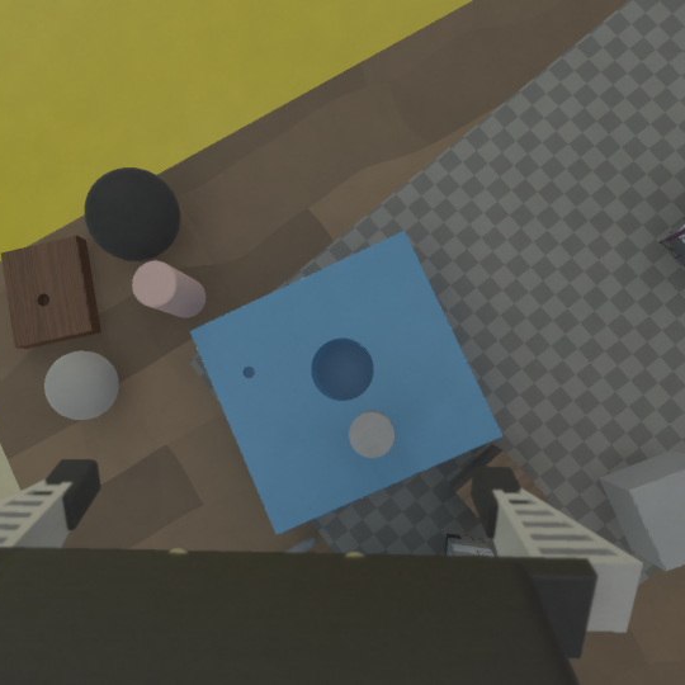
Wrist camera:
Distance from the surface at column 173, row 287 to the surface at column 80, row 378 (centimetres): 8.1
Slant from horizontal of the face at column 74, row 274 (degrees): 0
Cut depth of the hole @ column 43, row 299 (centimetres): 0.6
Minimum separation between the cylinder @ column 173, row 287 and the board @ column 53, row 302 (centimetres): 4.8
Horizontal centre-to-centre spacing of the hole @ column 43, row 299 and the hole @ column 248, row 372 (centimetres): 15.0
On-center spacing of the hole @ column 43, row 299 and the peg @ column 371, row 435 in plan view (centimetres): 22.7
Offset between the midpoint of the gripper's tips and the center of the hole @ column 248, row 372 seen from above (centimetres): 5.9
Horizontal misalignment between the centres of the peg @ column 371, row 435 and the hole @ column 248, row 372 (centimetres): 7.8
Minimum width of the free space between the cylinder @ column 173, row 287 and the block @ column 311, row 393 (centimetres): 1.7
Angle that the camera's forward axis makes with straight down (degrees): 6
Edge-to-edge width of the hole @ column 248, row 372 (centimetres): 0.7
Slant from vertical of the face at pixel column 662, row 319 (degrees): 90
